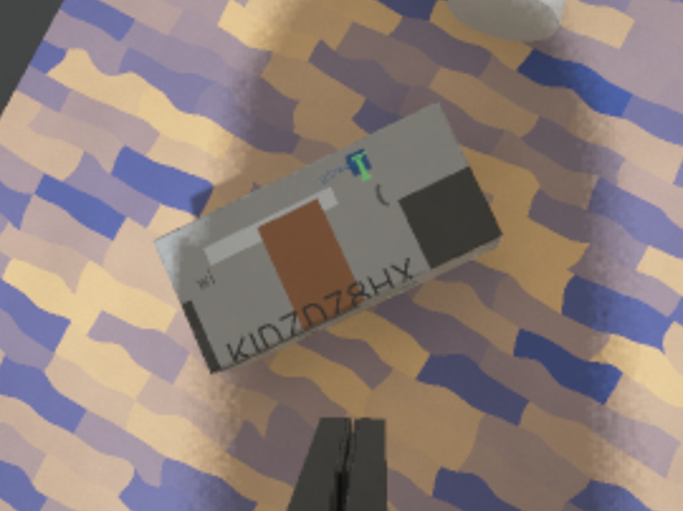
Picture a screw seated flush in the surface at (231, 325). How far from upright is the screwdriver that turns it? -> About 0°
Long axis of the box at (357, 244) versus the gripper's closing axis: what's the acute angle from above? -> About 26°
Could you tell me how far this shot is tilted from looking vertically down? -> About 11°
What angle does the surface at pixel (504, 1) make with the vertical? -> About 1°
